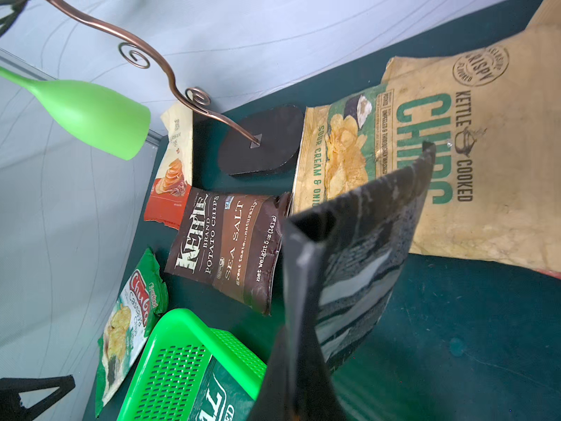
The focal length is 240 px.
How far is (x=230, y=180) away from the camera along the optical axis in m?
0.49

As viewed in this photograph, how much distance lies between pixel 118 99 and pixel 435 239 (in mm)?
426

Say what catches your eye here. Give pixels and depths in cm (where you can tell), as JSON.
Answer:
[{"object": "black-red Krax bag", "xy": [355, 248]}, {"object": "green basket", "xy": [181, 318], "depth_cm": 32.1}]

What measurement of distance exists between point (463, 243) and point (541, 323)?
0.268 ft

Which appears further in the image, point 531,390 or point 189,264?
point 189,264

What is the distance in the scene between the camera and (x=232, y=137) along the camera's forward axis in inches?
19.68

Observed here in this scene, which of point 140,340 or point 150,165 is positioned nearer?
point 140,340

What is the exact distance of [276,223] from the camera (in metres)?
0.35

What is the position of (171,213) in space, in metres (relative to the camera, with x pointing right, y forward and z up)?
(-0.247, 0.553, -0.005)

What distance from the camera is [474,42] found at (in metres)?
0.28

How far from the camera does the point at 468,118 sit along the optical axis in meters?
0.22

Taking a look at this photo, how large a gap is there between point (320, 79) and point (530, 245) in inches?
14.42

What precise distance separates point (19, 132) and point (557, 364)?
2.981 feet

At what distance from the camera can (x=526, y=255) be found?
194 millimetres

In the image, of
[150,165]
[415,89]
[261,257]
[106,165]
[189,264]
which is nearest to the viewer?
[415,89]

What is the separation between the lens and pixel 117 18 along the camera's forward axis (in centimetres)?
39.6

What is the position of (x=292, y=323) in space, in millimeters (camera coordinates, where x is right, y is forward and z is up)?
(4, 65, -29)

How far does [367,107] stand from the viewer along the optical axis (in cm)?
29.3
